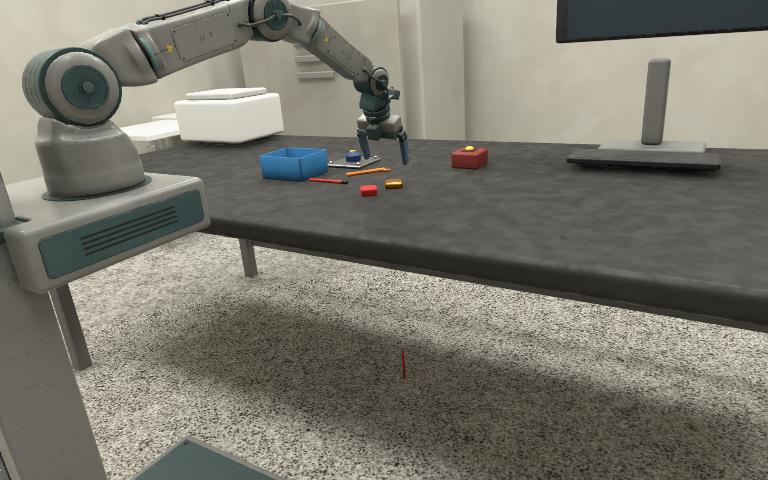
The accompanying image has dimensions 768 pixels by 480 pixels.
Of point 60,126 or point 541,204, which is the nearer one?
point 60,126

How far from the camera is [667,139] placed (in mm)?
4117

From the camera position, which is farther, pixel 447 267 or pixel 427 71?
pixel 427 71

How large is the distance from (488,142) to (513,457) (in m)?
1.109

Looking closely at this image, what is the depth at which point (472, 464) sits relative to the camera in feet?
5.102

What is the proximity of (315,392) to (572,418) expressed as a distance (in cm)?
87.7

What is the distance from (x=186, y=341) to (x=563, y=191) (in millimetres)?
1744

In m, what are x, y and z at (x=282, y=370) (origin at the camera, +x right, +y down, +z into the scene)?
(-0.394, 0.507, 2.080)

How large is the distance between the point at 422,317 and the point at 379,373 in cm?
45.3

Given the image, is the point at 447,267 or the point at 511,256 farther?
the point at 447,267

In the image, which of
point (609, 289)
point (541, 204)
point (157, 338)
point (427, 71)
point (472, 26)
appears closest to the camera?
point (609, 289)

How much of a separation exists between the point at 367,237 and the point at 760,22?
1.235 meters

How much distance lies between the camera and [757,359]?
1930 millimetres

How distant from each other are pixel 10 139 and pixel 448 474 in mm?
3477

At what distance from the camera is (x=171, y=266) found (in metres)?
3.202

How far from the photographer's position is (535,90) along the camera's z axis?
4.498m

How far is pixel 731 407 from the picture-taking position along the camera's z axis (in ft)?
5.588

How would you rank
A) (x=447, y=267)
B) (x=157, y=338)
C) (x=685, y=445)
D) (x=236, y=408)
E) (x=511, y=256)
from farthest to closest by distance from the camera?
(x=157, y=338) > (x=236, y=408) > (x=685, y=445) > (x=447, y=267) > (x=511, y=256)

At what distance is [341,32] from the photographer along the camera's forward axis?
3.862 meters

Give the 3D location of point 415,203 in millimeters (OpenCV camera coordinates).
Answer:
(79, -92, 1347)

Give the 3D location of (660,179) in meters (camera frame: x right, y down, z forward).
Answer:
(0.718, -0.157, 1.392)

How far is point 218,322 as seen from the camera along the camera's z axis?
2.490 meters

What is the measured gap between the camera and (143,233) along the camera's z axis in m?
0.824
